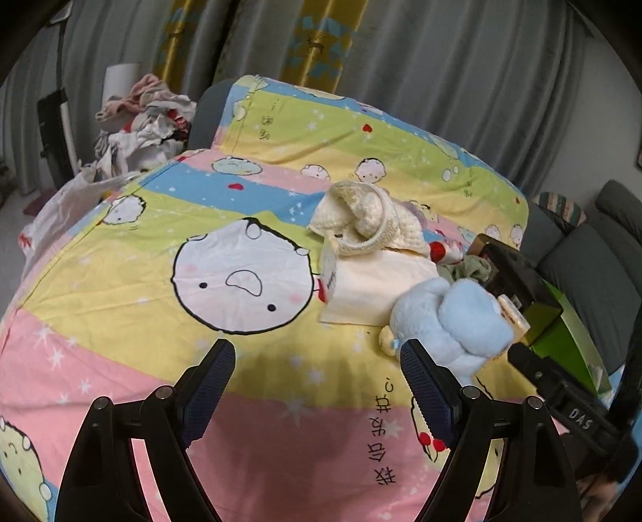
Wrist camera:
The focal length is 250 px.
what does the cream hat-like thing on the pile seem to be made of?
it looks like soft knitted or fleecy fabric.

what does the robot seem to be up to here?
it seems to be tidying or picking up soft things from on top of a colourful sheet.

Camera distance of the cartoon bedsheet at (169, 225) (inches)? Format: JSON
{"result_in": 10.0}

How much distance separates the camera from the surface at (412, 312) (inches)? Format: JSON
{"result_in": 7.4}

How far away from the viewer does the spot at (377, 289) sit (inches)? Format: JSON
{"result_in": 8.2}

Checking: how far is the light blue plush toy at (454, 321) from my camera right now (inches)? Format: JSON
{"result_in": 6.5}

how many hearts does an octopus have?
an octopus has three hearts.

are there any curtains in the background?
yes, there are grey curtains hanging at the back.

